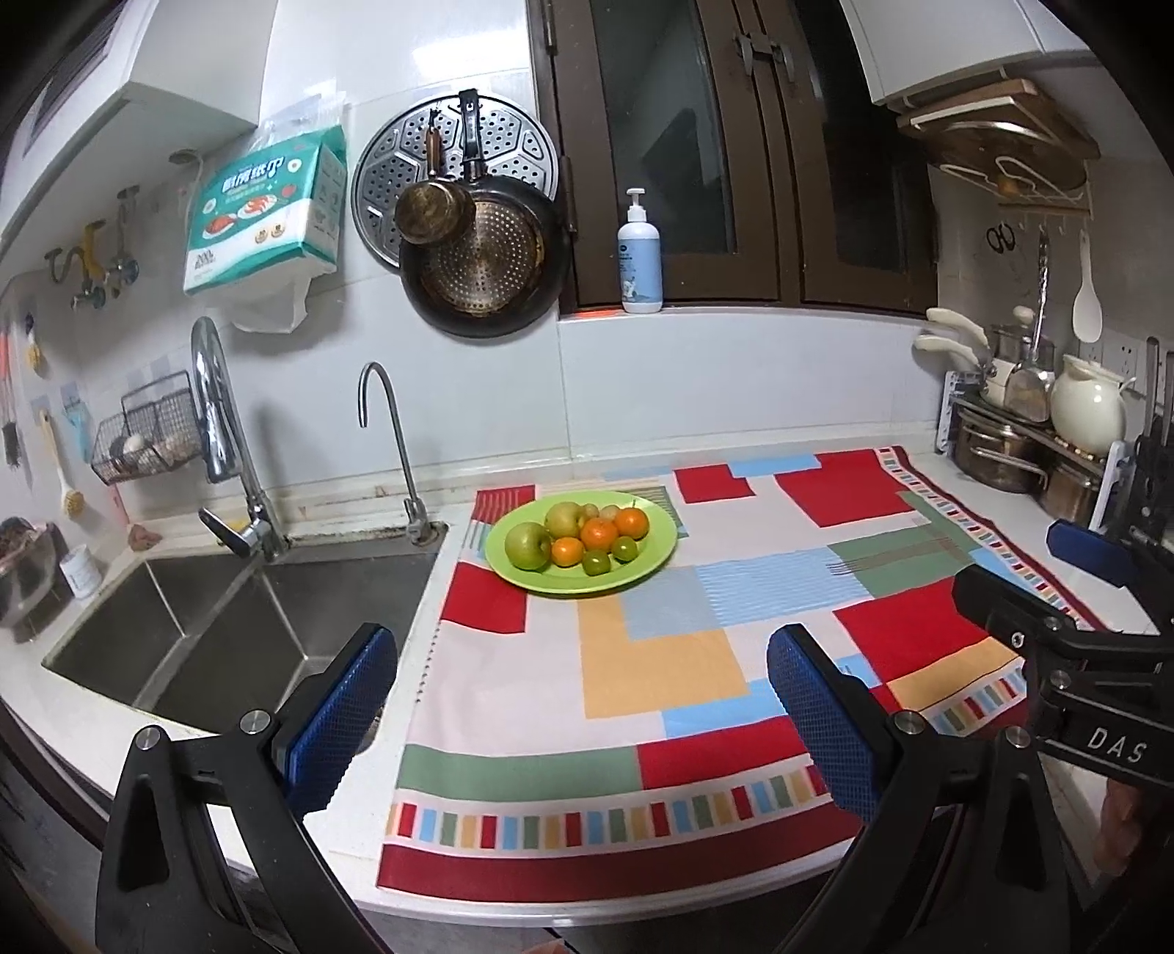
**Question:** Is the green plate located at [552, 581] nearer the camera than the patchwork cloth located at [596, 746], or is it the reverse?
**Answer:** patchwork cloth

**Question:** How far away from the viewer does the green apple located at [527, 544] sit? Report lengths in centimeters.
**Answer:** 45.8

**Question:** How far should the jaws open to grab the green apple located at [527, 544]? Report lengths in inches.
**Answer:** 1.9

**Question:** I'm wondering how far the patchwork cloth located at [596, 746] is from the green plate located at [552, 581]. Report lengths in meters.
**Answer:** 0.195

